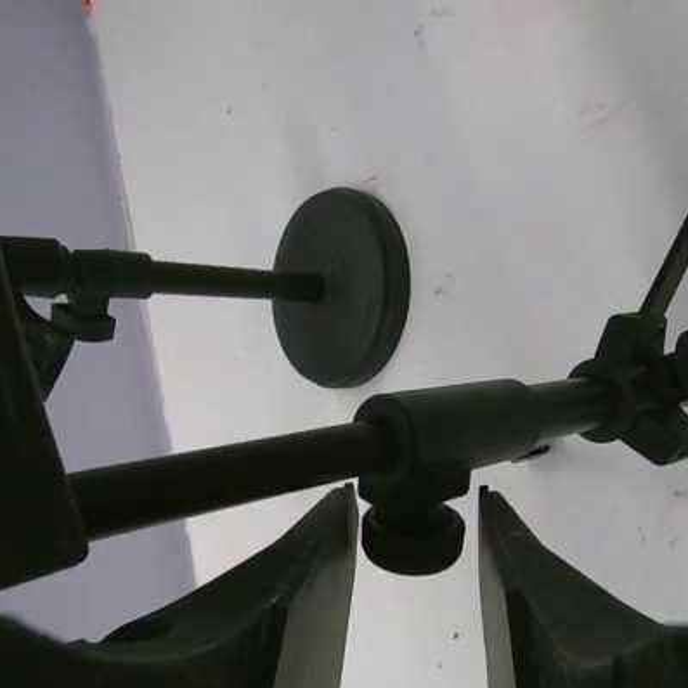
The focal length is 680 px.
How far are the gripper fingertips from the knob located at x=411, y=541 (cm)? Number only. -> 1.8
